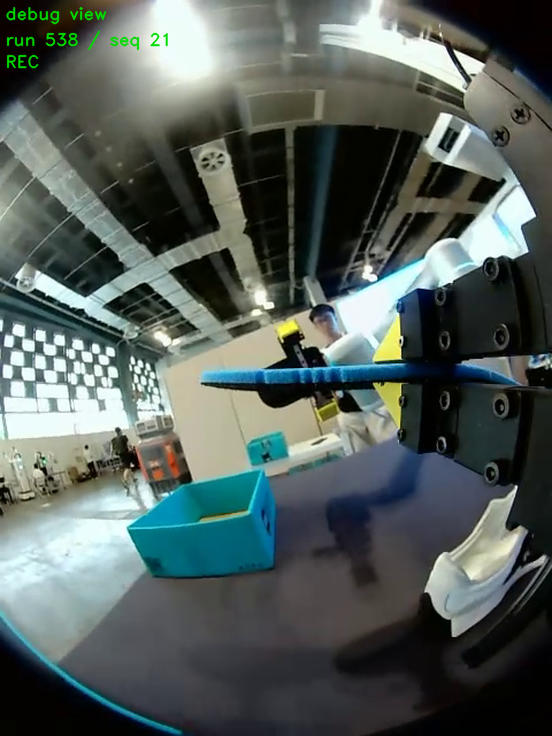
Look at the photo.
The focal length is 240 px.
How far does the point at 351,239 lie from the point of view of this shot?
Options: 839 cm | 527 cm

527 cm

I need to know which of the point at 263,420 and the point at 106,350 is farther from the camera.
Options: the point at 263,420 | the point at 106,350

the point at 106,350

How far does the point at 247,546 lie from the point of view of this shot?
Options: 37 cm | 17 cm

37 cm

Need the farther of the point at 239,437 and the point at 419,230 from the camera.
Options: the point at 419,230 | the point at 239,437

the point at 419,230

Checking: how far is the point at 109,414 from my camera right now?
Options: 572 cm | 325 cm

572 cm

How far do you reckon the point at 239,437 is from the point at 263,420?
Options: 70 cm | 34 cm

34 cm

